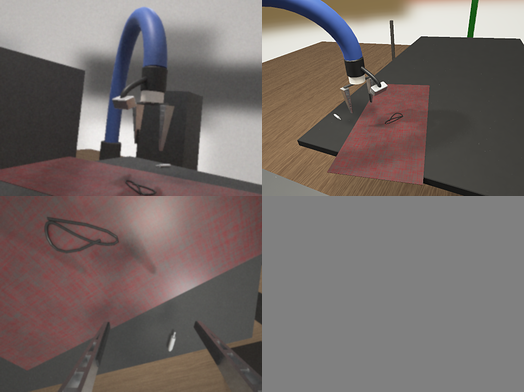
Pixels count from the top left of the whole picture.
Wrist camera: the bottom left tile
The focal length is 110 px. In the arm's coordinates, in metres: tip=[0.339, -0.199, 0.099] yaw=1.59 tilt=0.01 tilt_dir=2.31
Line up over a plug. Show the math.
Plug: pixel (171, 341)
Going straight down, the gripper lands at: (147, 294)
Gap right in the image ≈ 0.053 m
Gap up in the image ≈ -0.105 m
Image right, in the arm's axes = (cos(yaw), sin(yaw)) = (cos(1.59), sin(1.59)) = (-0.019, 1.000)
Image up, in the arm's axes = (-sin(yaw), cos(yaw)) = (-1.000, -0.019)
Move = gap right * image right + gap up * image up = 0.053 * (-0.019, 1.000) + (-0.105) * (-1.000, -0.019) = (0.104, 0.055) m
Target = tip + move = (0.339, -0.199) + (0.104, 0.055) = (0.443, -0.144) m
Distance to move = sqrt(0.104^2 + 0.055^2) = 0.118 m
Lined up already (within 0.02 m)? 0.118 >= 0.02, so no
